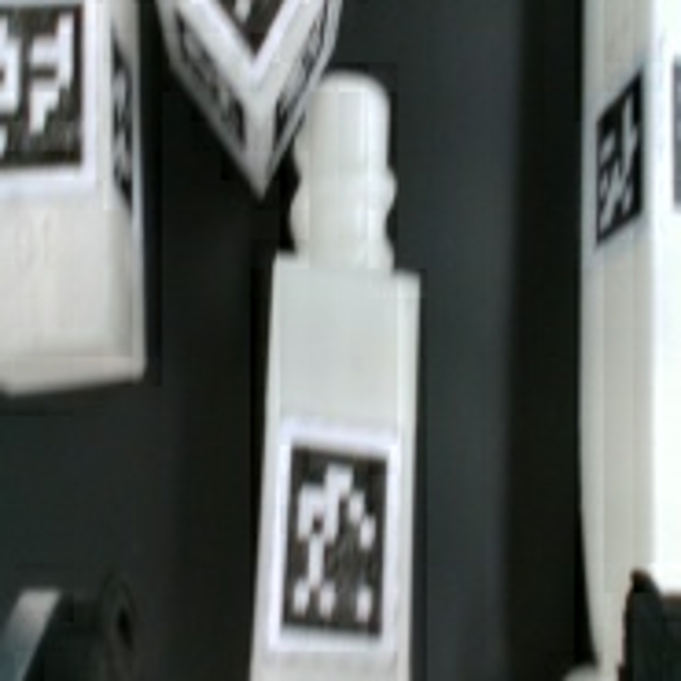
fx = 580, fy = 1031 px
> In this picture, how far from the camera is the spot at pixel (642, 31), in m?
~0.136 m
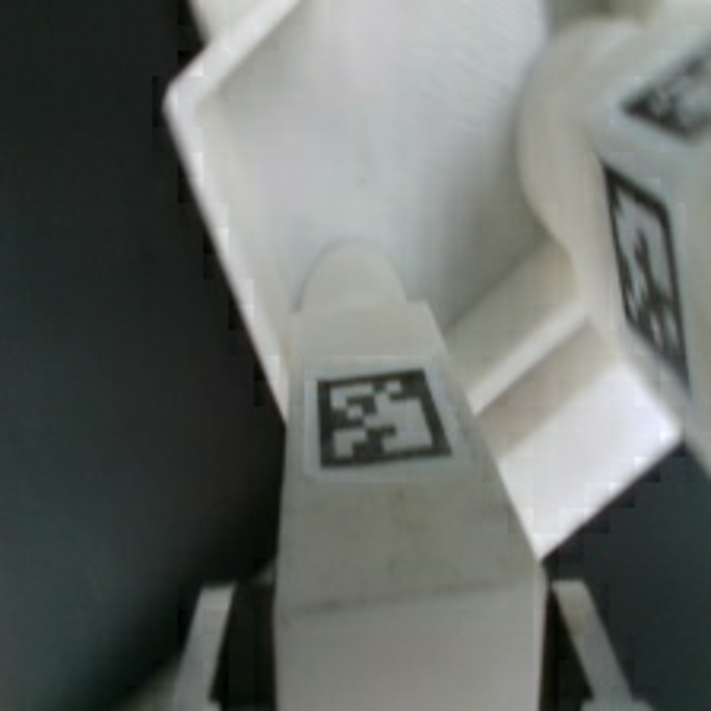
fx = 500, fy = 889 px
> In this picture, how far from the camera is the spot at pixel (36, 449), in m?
~0.147 m
